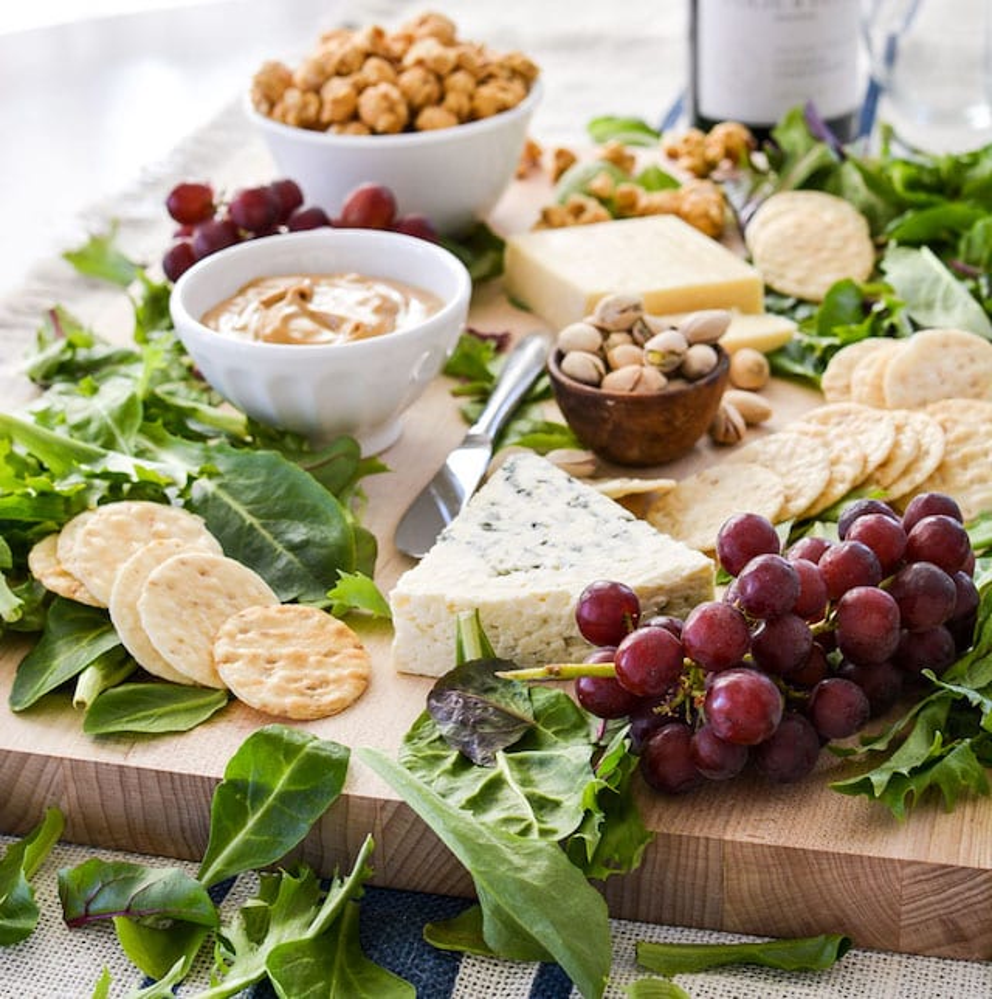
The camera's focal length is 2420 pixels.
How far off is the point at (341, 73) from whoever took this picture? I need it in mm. That's 1092 millimeters.
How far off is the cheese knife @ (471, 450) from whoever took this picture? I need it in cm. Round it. It's about 93 centimeters away.
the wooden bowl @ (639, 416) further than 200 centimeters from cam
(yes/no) No
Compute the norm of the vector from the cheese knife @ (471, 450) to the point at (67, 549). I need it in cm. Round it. About 17 centimeters apart.
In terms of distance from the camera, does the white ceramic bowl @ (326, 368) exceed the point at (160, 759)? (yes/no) Yes
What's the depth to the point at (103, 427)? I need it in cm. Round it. Approximately 91 centimeters.
